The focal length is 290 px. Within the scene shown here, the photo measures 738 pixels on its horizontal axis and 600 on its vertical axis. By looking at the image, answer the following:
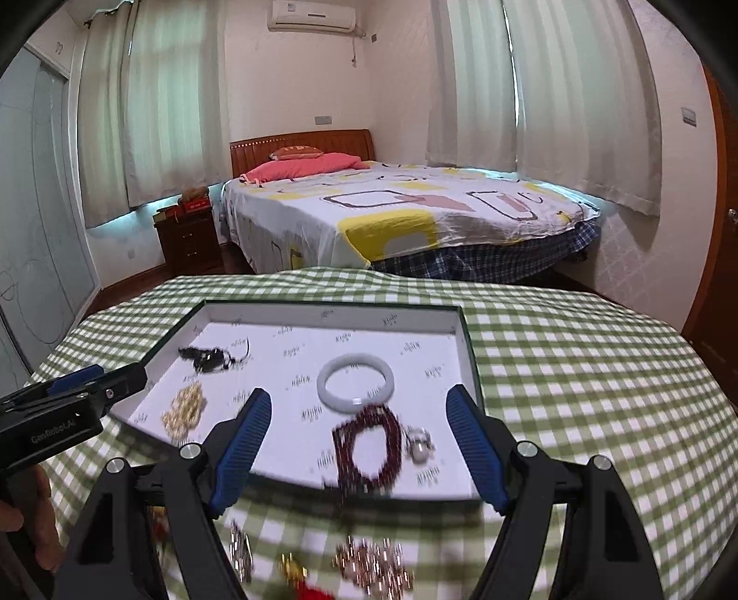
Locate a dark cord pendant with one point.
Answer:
[212, 359]

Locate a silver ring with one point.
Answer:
(421, 446)

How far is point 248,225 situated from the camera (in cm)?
118.1

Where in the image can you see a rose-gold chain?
[374,568]

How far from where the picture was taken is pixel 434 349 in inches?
11.41

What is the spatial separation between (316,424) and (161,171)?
2.386 m

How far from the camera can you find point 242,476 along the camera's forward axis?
0.215 ft

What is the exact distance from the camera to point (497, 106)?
1303mm

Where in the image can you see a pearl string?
(186,413)

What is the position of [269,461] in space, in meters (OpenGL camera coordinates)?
(-0.073, -0.119, -0.179)

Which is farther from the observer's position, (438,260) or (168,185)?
(168,185)

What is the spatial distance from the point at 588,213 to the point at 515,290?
3.686 feet

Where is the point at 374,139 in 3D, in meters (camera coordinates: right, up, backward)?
(0.066, 1.601, -2.555)

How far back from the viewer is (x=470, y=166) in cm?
166.7

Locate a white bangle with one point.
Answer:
(356, 382)

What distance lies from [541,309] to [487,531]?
0.983 feet

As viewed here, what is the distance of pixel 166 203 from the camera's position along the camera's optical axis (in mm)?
1803

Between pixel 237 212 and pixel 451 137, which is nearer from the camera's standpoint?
pixel 237 212

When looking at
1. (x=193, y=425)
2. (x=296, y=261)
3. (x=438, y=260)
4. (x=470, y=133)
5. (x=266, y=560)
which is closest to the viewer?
(x=266, y=560)

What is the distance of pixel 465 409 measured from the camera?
88 mm

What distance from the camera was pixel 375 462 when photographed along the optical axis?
0.180 meters

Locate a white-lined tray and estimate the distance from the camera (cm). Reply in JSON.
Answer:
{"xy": [329, 311], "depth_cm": 32.2}

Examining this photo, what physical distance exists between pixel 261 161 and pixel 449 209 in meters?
2.051
